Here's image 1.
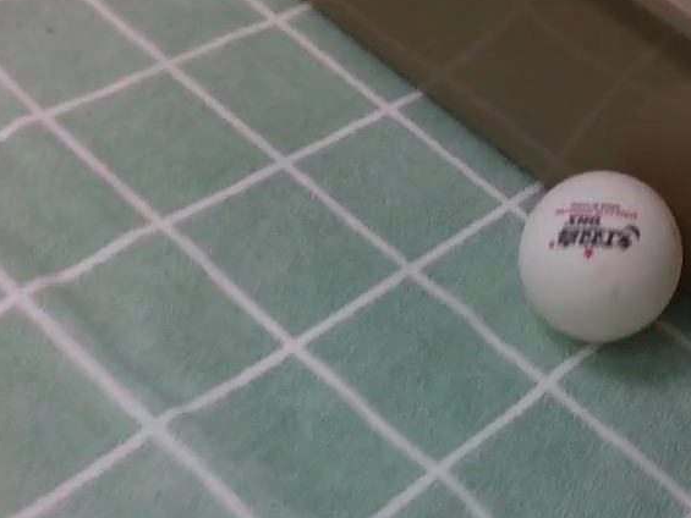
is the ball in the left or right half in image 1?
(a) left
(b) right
b
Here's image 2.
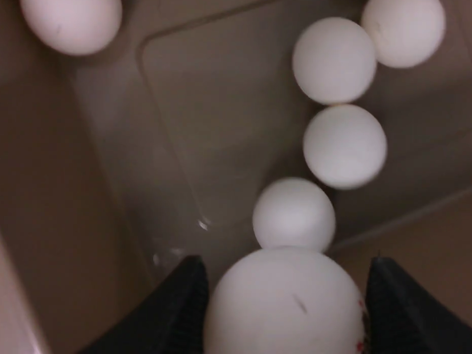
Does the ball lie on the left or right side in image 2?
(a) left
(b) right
b
